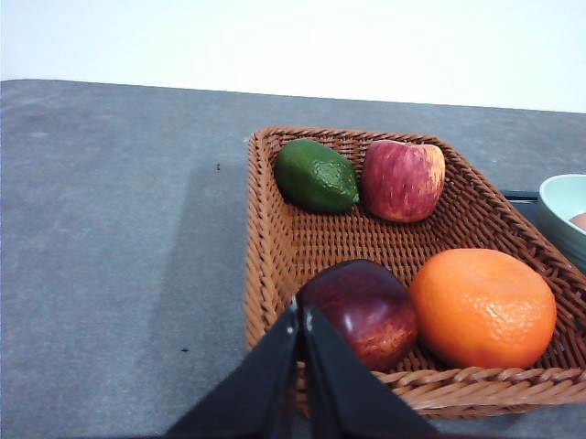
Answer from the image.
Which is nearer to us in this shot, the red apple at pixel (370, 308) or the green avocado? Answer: the red apple
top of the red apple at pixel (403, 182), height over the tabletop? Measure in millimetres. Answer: 82mm
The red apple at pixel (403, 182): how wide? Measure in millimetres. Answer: 66mm
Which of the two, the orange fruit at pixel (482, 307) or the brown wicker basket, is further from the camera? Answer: the brown wicker basket
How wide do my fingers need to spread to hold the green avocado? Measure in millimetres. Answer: 80mm
